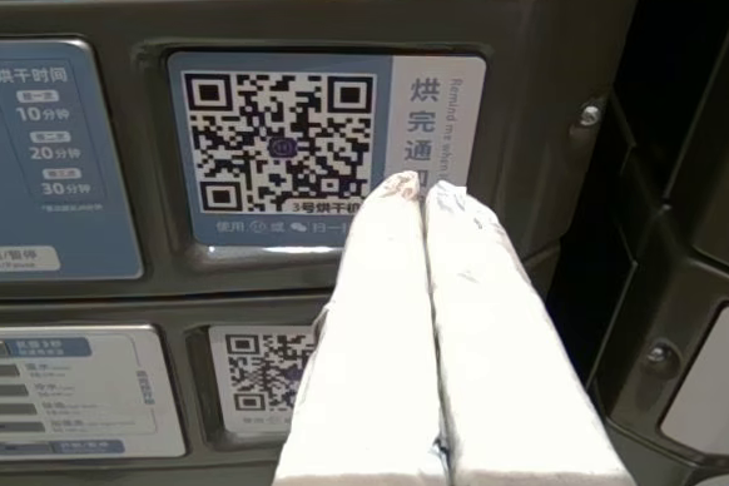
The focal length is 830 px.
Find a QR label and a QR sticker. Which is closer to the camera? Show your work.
QR label: pixel (259, 351), depth ~ 35.9 cm
QR sticker: pixel (281, 123), depth ~ 26.8 cm
Comparison: 26.8 < 35.9
Closer to the camera: QR sticker
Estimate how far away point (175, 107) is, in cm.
26.1
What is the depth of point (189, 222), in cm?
30.0
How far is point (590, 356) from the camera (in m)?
0.45
